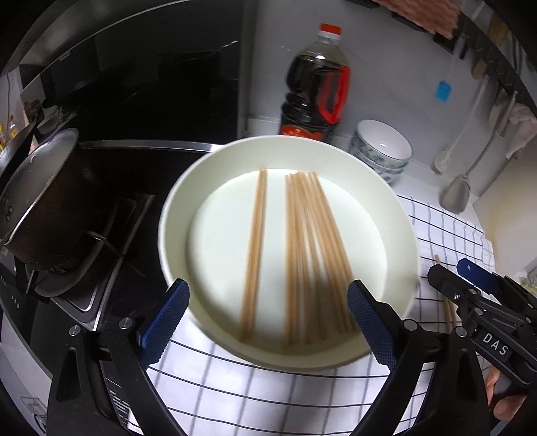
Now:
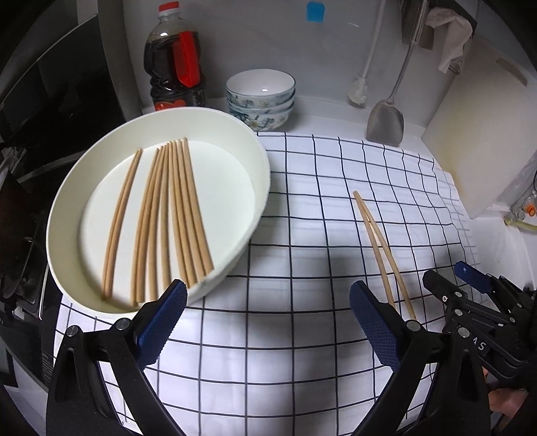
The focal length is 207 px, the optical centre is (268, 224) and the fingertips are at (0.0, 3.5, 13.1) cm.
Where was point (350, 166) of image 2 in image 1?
[434, 231]
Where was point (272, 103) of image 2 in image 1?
[396, 166]
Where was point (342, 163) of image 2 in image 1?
[429, 228]
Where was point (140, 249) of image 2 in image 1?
[293, 277]
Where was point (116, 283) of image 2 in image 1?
[258, 314]
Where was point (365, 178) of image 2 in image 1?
[441, 243]
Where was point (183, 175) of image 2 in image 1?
[325, 212]
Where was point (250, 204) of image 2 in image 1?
[383, 259]
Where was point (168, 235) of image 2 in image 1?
[320, 270]
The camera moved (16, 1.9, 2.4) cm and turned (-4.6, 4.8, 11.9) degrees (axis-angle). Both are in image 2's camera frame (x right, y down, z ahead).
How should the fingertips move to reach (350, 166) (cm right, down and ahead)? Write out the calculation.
In image 1: (434, 231)
Lens distortion: too large to triangulate
Depth ~ 31.6 cm
Right of the camera ~ 13.7 cm
Down from the camera ~ -9.6 cm
From the fingertips = (right, down, depth) - fingertips = (13.7, -9.6, 31.6) - (0.0, 3.5, 13.1) = (13.7, -13.1, 18.5) cm
If I closed now, would that point be between the fingertips? no
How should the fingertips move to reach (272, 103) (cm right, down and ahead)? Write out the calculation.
In image 1: (396, 166)
Lens distortion: too large to triangulate
Depth ~ 27.4 cm
Right of the camera ~ 0.5 cm
Down from the camera ~ -18.2 cm
From the fingertips = (right, down, depth) - fingertips = (0.5, -18.2, 27.4) - (0.0, 3.5, 13.1) = (0.5, -21.7, 14.3) cm
If I closed now, would that point be between the fingertips? no
